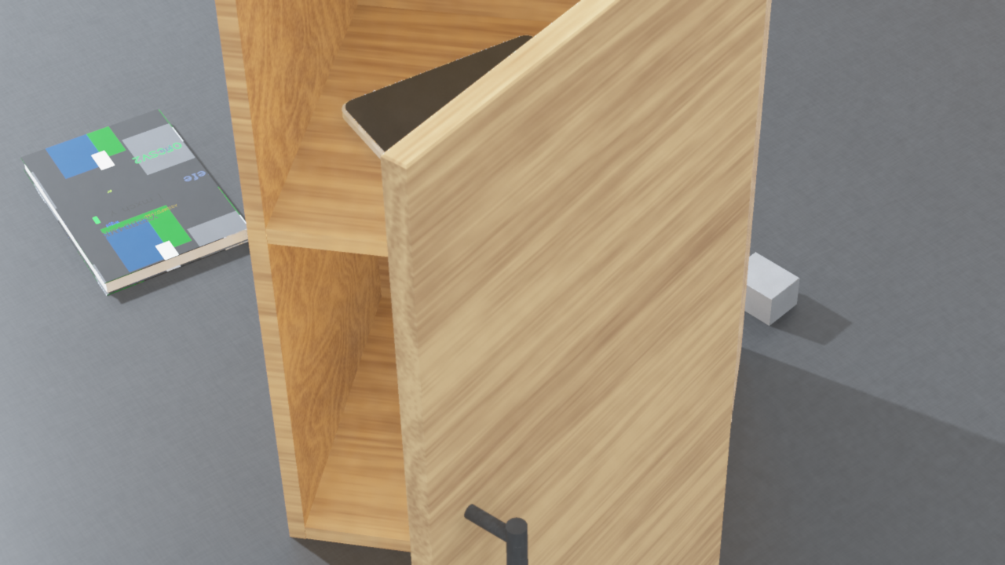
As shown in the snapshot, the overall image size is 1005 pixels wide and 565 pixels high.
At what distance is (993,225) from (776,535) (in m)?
0.39

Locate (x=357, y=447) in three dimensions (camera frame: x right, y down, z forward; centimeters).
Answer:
(-10.5, 11.9, 144.7)

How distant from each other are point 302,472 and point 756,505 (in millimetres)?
320

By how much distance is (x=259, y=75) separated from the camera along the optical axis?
1156mm

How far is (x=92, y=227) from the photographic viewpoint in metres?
1.63

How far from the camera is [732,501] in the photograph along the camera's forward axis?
4.653 feet

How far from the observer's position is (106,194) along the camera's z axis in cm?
165.9

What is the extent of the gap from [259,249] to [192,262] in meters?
0.41

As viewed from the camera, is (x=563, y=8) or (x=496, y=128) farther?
(x=563, y=8)

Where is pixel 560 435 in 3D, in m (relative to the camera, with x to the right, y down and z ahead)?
(0.030, 0.079, 1.040)

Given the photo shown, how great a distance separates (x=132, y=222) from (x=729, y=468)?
535mm

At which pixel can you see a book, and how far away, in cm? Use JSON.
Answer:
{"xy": [134, 201], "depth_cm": 165.2}

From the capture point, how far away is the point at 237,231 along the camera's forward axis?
5.322 ft

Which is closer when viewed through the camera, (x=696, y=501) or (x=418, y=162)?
(x=418, y=162)

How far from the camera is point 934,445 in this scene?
4.769ft

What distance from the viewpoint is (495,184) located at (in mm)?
877

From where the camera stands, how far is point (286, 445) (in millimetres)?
1336

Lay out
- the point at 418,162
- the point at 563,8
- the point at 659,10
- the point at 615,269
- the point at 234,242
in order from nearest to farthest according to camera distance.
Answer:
the point at 418,162
the point at 659,10
the point at 615,269
the point at 563,8
the point at 234,242
